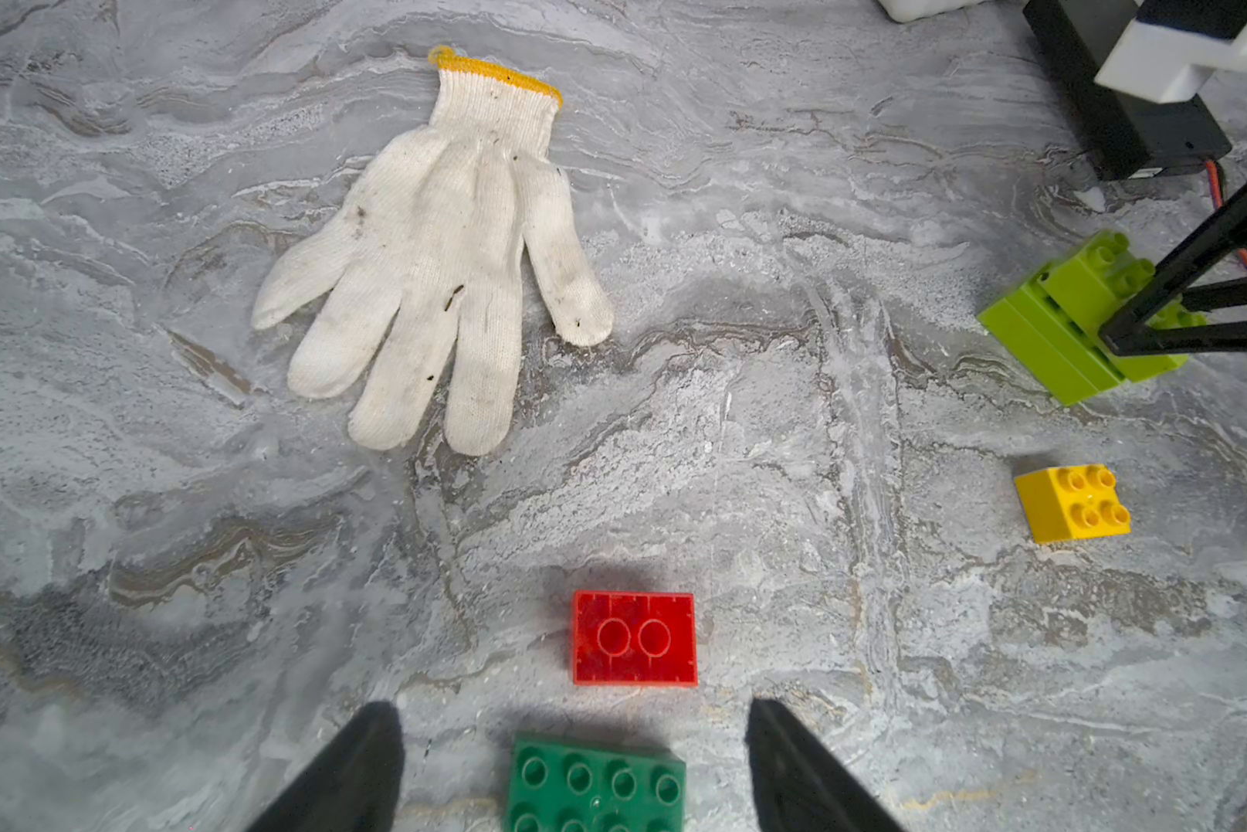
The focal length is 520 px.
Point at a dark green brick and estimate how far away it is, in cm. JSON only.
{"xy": [594, 803], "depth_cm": 18.3}
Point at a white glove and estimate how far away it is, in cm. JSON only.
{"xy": [441, 256], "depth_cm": 25.4}
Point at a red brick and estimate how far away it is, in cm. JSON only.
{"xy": [633, 639], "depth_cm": 20.1}
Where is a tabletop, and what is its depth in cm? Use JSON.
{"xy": [87, 480], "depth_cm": 21.5}
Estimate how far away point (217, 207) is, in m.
0.260
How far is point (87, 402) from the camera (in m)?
0.224
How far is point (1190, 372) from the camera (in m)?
0.295
